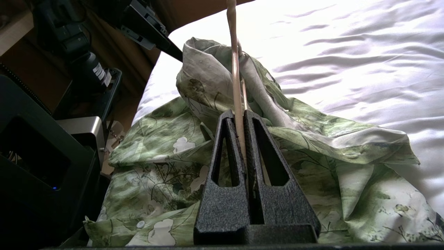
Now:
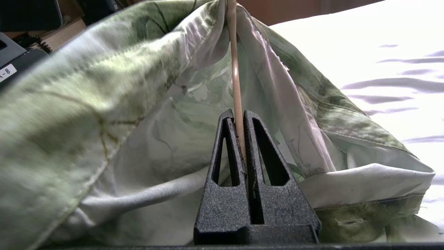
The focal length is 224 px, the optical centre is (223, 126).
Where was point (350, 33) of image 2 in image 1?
[289, 15]
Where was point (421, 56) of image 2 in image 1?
[342, 35]
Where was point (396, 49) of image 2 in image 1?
[324, 30]
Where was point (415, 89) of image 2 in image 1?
[336, 65]
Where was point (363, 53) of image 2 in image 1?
[298, 35]
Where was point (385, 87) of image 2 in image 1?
[314, 65]
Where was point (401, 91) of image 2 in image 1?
[326, 68]
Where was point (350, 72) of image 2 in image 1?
[288, 54]
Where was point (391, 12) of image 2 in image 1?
out of view
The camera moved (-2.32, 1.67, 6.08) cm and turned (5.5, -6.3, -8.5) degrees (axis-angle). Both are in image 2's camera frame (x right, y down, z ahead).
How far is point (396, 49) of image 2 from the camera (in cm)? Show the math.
In image 1: (324, 30)
Lens distortion: small
Without the rotation = (324, 30) rotated by (-5.5, 6.3, 8.5) degrees = (363, 68)
Shift in x = 363 - 396 = -33 px
Pixels from centre = 363 - 223 = 140 px
Depth = (focal length * move right - pixels from centre * move ahead) / shift = (224 * (-2.32) - 140 * 6.08) / (-33) = (-519.68 - 851.2) / (-33) = -1370.88 / (-33) = 41.5 cm
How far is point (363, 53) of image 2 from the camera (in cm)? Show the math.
In image 1: (298, 35)
Lens distortion: small
Without the rotation = (298, 35) rotated by (-5.5, 6.3, 8.5) degrees = (335, 69)
Shift in x = 335 - 363 = -28 px
Pixels from centre = 335 - 223 = 112 px
Depth = (focal length * move right - pixels from centre * move ahead) / shift = (224 * (-2.32) - 112 * 6.08) / (-28) = (-519.68 - 680.96) / (-28) = -1200.64 / (-28) = 42.9 cm
